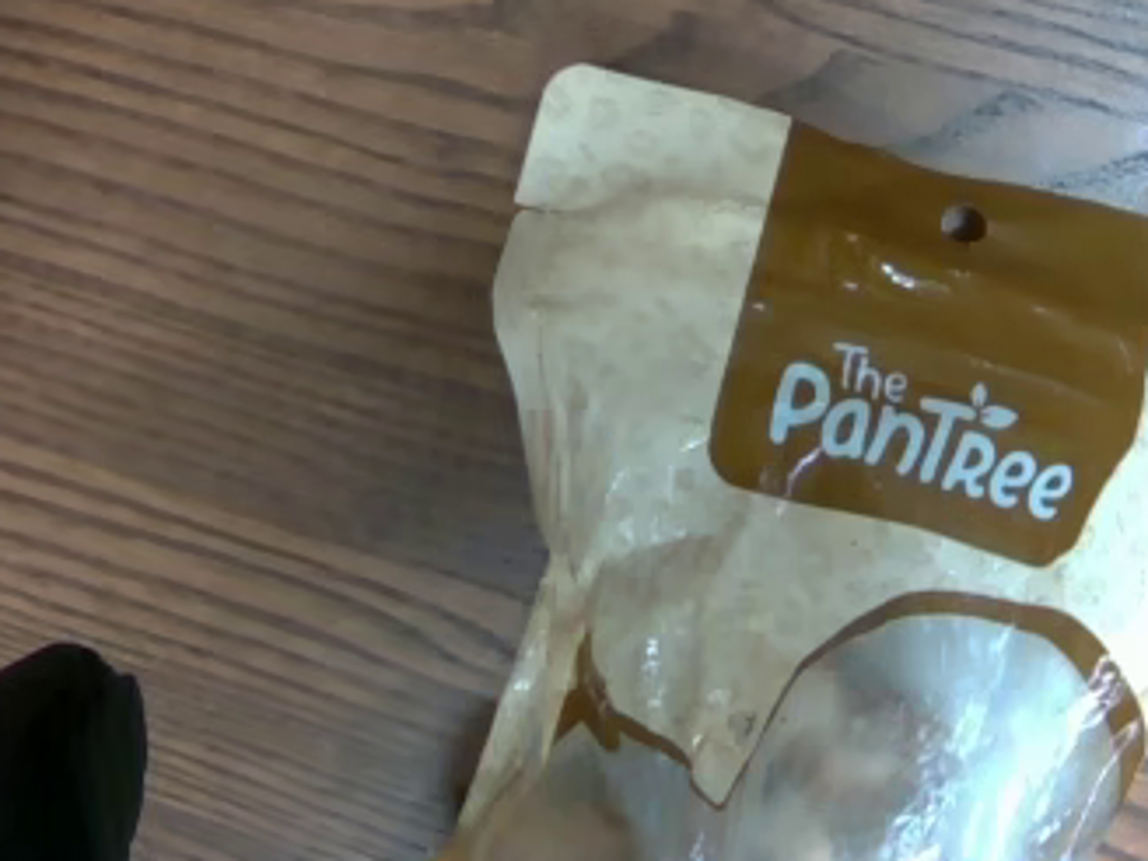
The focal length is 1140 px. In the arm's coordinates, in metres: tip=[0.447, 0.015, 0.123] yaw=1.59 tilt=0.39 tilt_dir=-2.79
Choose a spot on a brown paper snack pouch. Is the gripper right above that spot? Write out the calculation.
Brown paper snack pouch: pixel (936, 411)
Going straight down, the gripper lands at: (735, 476)
Error right in the picture ≈ 0.032 m
Error up in the picture ≈ 0.010 m
Picture right, in the arm's axes = (cos(yaw), sin(yaw)) = (cos(1.59), sin(1.59)) = (-0.019, 1.000)
Picture up, in the arm's axes = (-sin(yaw), cos(yaw)) = (-1.000, -0.019)
Move = error right × picture right + error up × picture up = 0.032 × (-0.019, 1.000) + 0.010 × (-1.000, -0.019) = (-0.011, 0.032) m
Goal = tip + move = (0.447, 0.015) + (-0.011, 0.032) = (0.436, 0.047) m
Length of the move = √((-0.011)² + 0.032²) = 0.034 m
Lined up (within 0.02 m)? 0.034 ≥ 0.02, so no
